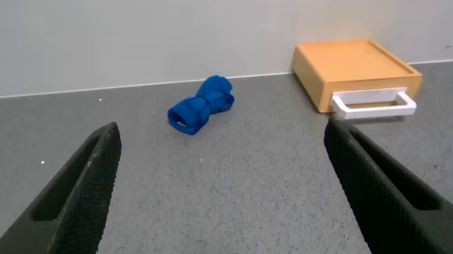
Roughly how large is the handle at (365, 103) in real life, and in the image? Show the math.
Real span ≈ 15.5 cm
Edges: (332, 106), (413, 100)
Apparent span = sqrt((413 - 332)^2 + (106 - 100)^2) = 81 px
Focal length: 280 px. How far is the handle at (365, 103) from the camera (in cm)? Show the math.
Depth = focal length * real span / apparent span = 280 * 15.5 / 81 = 53.6 cm
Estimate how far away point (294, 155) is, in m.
0.505
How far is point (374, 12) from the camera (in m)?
0.668
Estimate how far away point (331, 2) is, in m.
0.653
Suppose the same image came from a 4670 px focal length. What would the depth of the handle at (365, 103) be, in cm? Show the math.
Depth = focal length * real span / apparent span = 4670 * 15.5 / 81 = 893.6 cm
